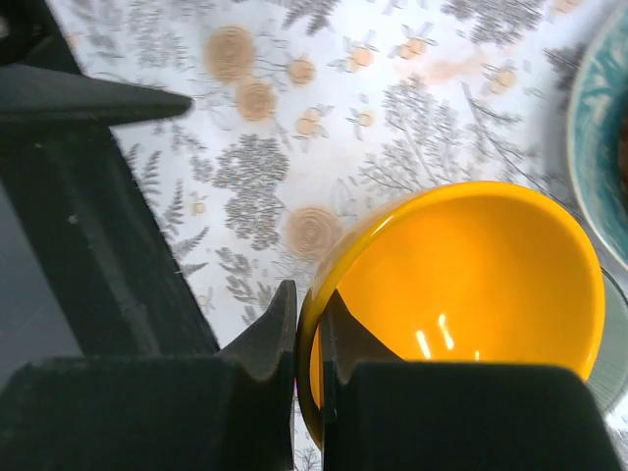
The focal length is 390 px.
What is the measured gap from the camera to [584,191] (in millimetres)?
220

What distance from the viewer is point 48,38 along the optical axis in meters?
0.31

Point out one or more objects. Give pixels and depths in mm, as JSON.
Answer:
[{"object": "yellow bowl", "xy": [461, 285], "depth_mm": 168}]

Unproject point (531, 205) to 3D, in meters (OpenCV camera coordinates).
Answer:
(0.071, -0.011, 0.125)

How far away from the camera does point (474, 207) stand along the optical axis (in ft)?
0.48

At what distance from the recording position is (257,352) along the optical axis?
0.08m

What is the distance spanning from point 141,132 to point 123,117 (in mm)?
200

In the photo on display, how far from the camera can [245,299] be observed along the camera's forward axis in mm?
296

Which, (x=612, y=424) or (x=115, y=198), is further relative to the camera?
(x=115, y=198)

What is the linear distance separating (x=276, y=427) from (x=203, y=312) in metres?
0.26

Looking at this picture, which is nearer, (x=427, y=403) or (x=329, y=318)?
(x=427, y=403)

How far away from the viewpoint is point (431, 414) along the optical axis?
1.23 inches

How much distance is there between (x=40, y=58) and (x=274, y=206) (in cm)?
23.8

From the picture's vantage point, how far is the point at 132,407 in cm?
3.2

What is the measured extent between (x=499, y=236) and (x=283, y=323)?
0.10m

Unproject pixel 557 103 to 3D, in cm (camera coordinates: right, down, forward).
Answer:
(15.3, -8.6, 24.0)

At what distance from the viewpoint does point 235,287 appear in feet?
0.97

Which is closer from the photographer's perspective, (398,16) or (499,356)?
(499,356)
